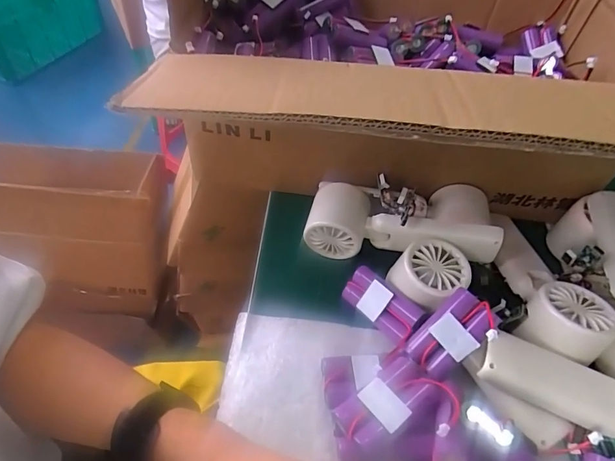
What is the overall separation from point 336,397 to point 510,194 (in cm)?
26.1

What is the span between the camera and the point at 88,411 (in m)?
0.26

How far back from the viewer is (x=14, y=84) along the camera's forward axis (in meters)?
1.62

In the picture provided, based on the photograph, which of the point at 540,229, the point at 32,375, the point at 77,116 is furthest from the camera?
the point at 77,116

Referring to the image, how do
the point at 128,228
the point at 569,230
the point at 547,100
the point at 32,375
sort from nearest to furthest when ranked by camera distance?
the point at 32,375
the point at 547,100
the point at 569,230
the point at 128,228

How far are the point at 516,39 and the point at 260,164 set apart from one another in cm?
35.6

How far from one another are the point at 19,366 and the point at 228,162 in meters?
0.26

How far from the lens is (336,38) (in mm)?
409

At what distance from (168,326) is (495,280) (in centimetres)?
68.7

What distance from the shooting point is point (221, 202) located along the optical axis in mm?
595

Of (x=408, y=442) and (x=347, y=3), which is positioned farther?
(x=347, y=3)

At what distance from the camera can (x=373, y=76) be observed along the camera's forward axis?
29.8 cm

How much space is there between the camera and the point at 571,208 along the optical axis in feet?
1.31

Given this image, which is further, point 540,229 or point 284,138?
point 540,229

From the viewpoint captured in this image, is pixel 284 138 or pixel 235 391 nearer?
pixel 235 391

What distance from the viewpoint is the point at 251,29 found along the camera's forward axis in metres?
0.41

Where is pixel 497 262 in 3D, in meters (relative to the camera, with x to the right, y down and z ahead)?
(0.171, 0.029, 0.373)

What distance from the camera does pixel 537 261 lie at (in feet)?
1.21

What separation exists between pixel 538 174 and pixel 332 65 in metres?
0.22

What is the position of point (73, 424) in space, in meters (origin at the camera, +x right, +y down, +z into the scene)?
(-0.169, 0.140, 0.262)

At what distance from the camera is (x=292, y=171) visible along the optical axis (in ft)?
1.30

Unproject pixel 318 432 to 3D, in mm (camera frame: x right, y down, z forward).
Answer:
(7, 146, 282)

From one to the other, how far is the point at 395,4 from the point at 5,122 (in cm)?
199.3
